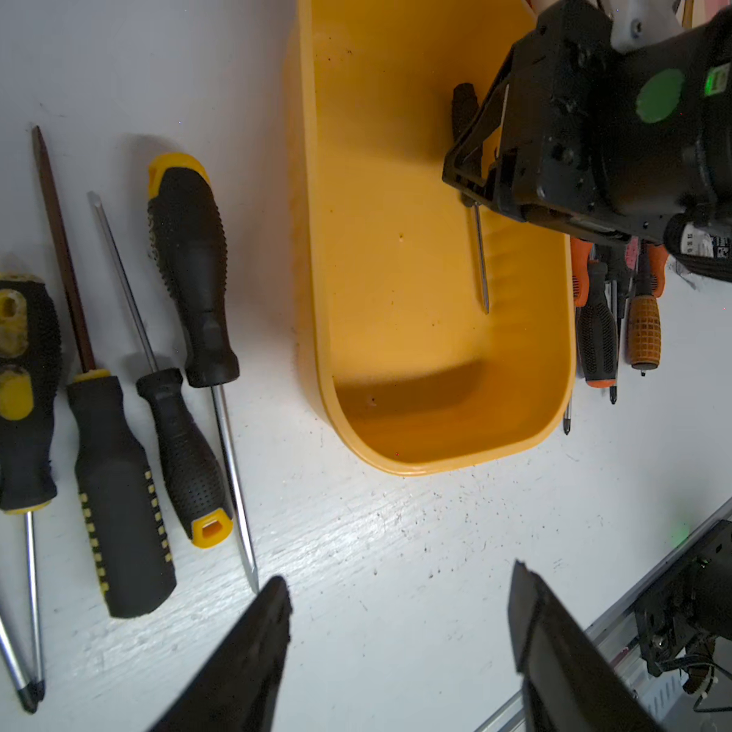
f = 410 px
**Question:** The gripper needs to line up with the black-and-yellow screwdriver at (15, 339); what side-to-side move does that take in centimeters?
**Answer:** left by 13.7 cm

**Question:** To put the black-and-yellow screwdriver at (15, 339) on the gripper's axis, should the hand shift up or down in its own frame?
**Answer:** up

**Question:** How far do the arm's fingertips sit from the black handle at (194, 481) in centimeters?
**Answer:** about 12.1 cm

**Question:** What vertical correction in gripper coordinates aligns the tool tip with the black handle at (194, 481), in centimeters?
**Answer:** down by 3.6 cm

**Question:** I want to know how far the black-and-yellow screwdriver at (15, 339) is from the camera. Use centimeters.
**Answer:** about 14.6 cm

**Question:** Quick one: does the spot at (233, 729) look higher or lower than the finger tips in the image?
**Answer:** lower

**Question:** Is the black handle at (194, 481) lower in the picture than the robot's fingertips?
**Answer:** no

